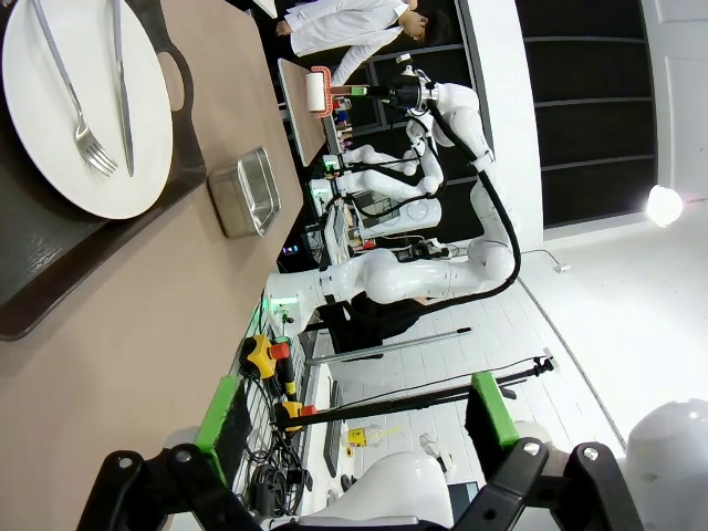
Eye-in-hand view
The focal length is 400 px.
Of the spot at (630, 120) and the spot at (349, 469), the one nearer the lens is the spot at (349, 469).
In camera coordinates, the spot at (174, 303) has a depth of 1.4 feet.
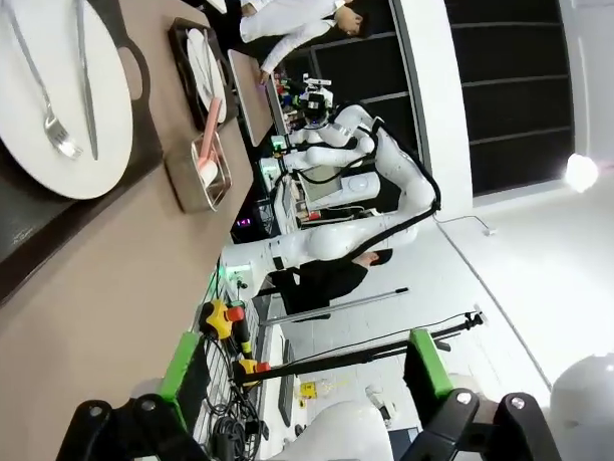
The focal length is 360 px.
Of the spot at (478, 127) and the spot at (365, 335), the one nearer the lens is the spot at (365, 335).
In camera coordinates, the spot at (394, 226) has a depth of 3.7 feet.
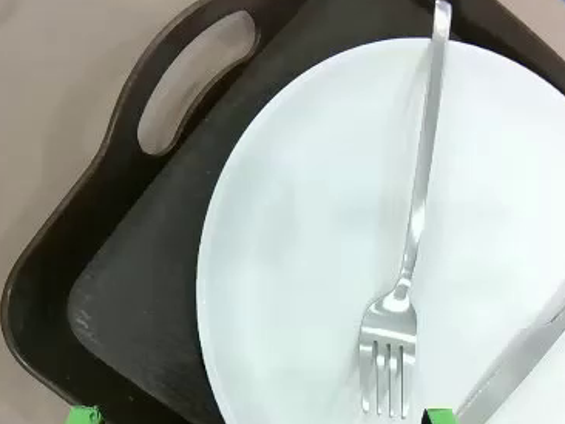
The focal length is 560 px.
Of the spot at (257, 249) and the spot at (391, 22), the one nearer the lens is the spot at (257, 249).
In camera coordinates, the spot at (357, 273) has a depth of 0.8 feet.
